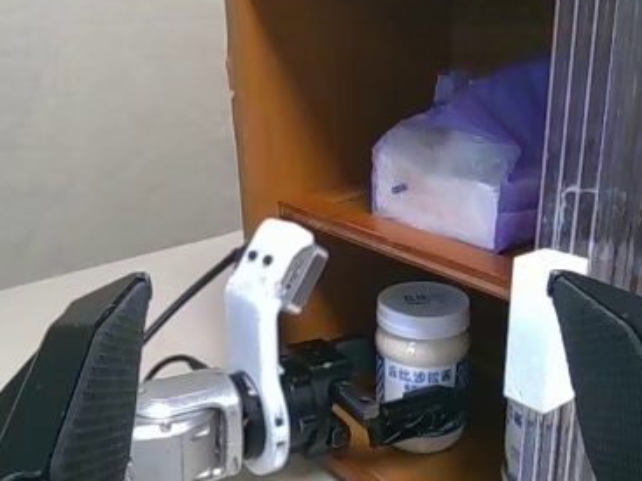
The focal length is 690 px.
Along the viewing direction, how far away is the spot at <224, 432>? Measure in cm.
32.8

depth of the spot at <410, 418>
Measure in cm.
35.5

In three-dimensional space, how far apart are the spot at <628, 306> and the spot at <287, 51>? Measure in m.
0.298

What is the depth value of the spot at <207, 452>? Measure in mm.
326

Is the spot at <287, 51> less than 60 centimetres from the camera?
Yes

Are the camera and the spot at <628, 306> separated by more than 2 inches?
Yes

